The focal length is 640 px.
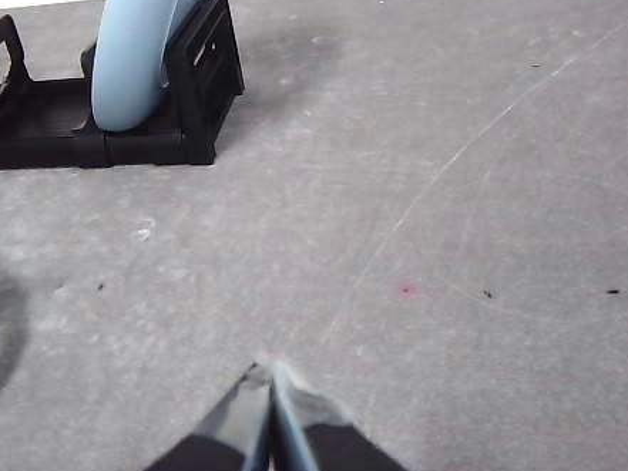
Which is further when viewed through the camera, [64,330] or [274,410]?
[64,330]

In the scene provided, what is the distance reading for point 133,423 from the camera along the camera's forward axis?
10.20 inches

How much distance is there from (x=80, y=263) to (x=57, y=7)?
1.757ft

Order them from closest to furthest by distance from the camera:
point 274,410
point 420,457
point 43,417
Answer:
point 274,410 → point 420,457 → point 43,417

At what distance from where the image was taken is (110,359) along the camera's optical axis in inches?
11.38

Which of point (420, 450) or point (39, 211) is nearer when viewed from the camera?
point (420, 450)

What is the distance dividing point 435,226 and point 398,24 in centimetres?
30.3

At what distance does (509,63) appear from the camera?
49.0 centimetres

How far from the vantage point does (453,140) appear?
411 mm

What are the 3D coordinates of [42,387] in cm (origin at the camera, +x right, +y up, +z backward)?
(-12.1, -6.8, -27.9)

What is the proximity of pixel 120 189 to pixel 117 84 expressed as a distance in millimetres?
70

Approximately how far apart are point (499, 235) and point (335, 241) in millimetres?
83

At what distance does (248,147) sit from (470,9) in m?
0.278

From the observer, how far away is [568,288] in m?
0.296

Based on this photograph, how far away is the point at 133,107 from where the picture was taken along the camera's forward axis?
39.7 centimetres

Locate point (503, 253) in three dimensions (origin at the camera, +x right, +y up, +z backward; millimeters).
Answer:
(92, -9, -320)

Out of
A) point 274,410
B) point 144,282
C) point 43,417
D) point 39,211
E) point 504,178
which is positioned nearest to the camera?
point 274,410

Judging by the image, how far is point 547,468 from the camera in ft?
0.746

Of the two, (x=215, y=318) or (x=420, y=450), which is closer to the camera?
(x=420, y=450)

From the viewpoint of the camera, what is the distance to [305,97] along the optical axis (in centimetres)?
48.9

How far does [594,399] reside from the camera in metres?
0.248

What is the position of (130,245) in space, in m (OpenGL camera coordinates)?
(-0.105, -0.006, -0.360)

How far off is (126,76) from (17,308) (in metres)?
0.145
